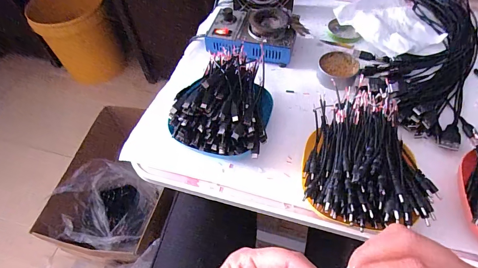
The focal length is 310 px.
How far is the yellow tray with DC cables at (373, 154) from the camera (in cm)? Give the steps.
Edge pixels: (361, 76), (361, 230)
Real size ≈ 19.6 cm
Size in pixels = 230 - 76 = 154 px
Distance = focal length × real size / size in pixels = 310 × 19.6 / 154 = 39.5 cm
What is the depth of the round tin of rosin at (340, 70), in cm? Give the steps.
Edge pixels: (316, 71), (358, 71)
Real size ≈ 6.8 cm
Size in pixels = 358 - 316 = 42 px
Distance = focal length × real size / size in pixels = 310 × 6.8 / 42 = 50.2 cm
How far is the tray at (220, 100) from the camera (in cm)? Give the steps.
Edge pixels: (223, 50), (223, 156)
Real size ≈ 15.4 cm
Size in pixels = 156 - 50 = 106 px
Distance = focal length × real size / size in pixels = 310 × 15.4 / 106 = 45.0 cm
